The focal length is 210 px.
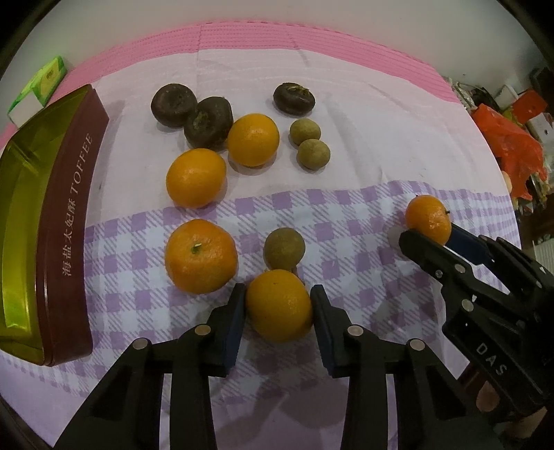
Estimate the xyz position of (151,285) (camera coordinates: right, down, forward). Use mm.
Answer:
(-80, 33, 116)

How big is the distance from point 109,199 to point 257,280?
13.0 cm

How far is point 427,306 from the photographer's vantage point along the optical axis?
128 mm

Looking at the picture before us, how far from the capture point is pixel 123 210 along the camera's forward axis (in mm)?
125

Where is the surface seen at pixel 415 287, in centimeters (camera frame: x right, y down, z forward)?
(10.7, 4.1, 13.7)

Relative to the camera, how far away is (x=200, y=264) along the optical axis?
0.318ft

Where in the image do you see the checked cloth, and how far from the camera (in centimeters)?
(346,221), 15.2 centimeters

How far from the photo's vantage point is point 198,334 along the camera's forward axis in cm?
7.4

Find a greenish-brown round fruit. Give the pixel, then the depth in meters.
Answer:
(284,249), 0.119 meters

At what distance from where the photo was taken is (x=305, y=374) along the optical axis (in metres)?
0.118

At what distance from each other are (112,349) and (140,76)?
0.955ft

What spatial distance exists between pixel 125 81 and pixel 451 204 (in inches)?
16.84

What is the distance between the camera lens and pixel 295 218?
0.145 meters

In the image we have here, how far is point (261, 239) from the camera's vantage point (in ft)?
0.453

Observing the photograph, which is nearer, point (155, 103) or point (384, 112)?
point (155, 103)

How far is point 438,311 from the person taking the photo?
0.411 ft

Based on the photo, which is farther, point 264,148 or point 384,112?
point 384,112

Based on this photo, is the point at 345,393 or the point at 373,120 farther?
the point at 373,120

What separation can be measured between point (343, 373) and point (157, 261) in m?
0.121
